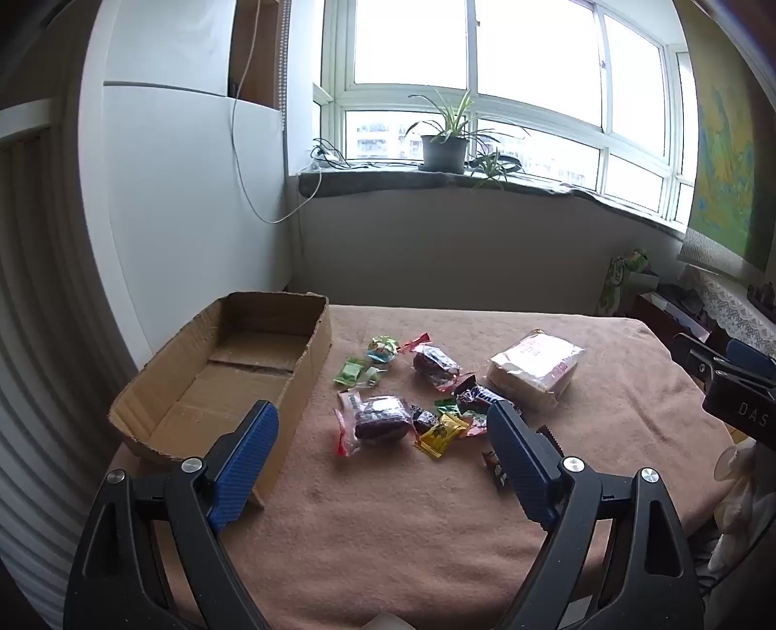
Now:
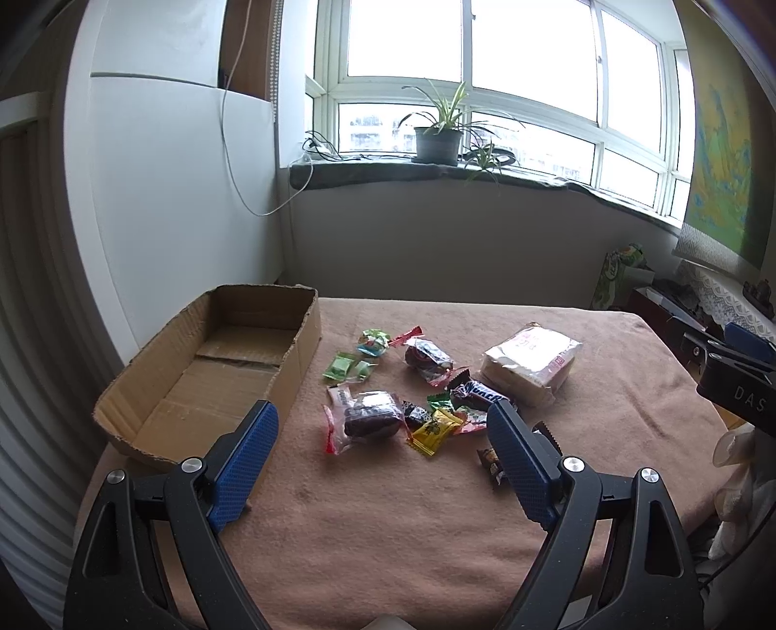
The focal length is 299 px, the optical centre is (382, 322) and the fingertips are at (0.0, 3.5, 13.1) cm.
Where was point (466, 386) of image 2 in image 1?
[472, 392]
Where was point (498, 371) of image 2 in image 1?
[503, 377]
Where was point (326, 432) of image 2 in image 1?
[337, 434]
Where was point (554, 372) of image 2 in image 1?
[557, 377]
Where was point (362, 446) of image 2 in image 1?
[372, 448]
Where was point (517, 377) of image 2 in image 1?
[521, 382]
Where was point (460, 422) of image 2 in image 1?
[465, 426]
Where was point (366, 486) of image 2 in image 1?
[375, 486]
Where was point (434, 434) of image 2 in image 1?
[441, 437]
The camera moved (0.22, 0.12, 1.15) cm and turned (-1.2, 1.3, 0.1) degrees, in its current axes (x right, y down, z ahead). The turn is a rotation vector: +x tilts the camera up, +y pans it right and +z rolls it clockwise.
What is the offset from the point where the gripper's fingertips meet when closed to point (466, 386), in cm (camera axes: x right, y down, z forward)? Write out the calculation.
In image 1: (472, 392)
Lens distortion: small
Corrected for the turn = (472, 392) rotated by (1.2, -1.3, -0.1) degrees = (464, 385)
Shift in x = 464 - 466 = -2 px, too small to triangulate
Depth: about 29.7 cm
Right of the camera: about 8.7 cm
Down from the camera: about 6.7 cm
Offset = (right, down, depth) - fingertips = (8.7, 6.7, 29.7) - (0.0, 3.5, 13.1) = (8.7, 3.2, 16.6) cm
Between the fingers? no
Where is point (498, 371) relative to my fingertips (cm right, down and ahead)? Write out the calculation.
In image 1: (503, 377)
Lens distortion: small
Corrected for the turn = (503, 377) rotated by (1.2, -1.3, -0.1) degrees = (495, 370)
Shift in x = 495 - 498 = -3 px, too small to triangulate
Depth: about 30.1 cm
Right of the camera: about 12.5 cm
Down from the camera: about 5.3 cm
Offset = (right, down, depth) - fingertips = (12.5, 5.3, 30.1) - (0.0, 3.5, 13.1) = (12.5, 1.8, 17.0) cm
Between the fingers? no
